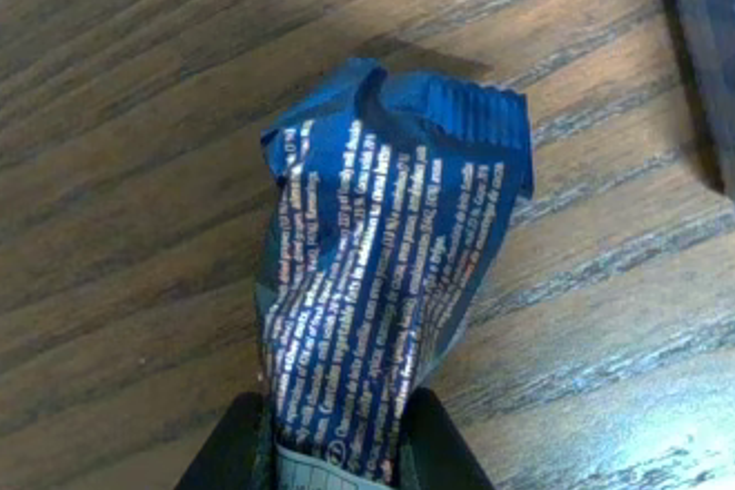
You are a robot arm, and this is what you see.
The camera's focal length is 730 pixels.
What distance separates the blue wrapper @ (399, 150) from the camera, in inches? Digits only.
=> 3.3
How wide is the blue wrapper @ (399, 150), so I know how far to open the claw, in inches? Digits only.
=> 1.0
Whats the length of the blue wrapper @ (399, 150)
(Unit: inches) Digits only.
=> 1.8
